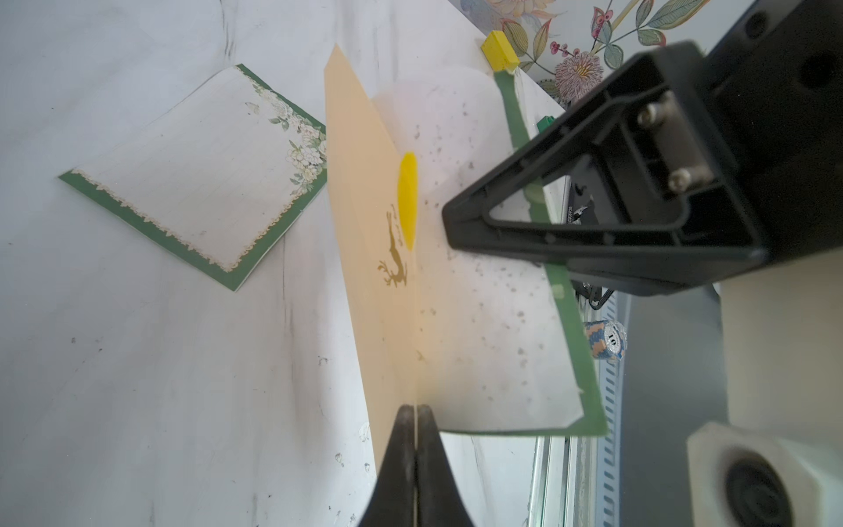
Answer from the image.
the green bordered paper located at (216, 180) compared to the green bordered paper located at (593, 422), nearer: the green bordered paper located at (593, 422)
